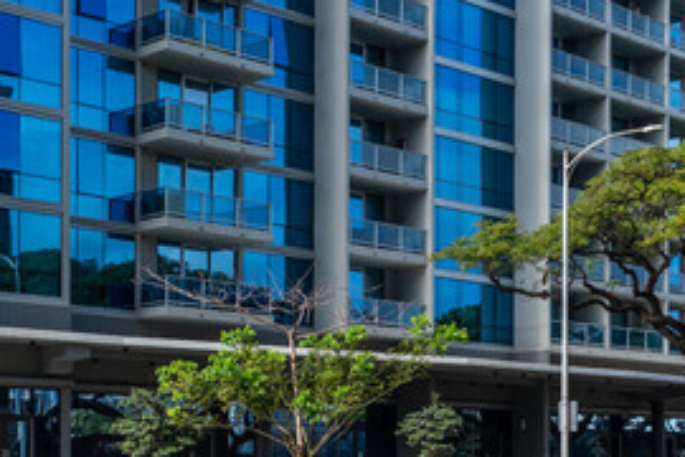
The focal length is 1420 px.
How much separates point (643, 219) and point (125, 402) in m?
14.6

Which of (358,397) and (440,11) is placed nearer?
(358,397)

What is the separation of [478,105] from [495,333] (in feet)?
28.9

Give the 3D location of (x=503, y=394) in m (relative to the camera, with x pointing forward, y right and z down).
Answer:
(55.18, 6.13, 6.38)

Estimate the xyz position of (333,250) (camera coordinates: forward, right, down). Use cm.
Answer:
(4884, -32, 74)

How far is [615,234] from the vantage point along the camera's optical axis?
37803mm

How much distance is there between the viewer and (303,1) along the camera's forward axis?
50.0 m

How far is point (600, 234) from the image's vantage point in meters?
37.9

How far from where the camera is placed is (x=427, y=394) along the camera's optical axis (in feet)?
166

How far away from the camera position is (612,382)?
5796 centimetres

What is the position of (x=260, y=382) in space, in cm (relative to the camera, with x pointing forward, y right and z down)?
(2701, -157, 292)

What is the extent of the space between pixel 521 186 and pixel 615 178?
64.6 feet

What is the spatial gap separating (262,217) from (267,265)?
241cm

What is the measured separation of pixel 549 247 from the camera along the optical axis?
38.0 meters

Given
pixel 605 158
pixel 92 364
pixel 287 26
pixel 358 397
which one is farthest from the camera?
pixel 605 158

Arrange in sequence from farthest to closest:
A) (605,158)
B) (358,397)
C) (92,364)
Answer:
(605,158) > (92,364) > (358,397)

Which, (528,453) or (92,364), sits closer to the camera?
(92,364)

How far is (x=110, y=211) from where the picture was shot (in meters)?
42.5

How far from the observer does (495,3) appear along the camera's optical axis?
2247 inches

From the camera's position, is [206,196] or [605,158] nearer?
[206,196]

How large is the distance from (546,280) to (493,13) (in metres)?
19.9

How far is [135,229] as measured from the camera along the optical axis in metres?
42.9

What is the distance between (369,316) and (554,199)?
1337 cm
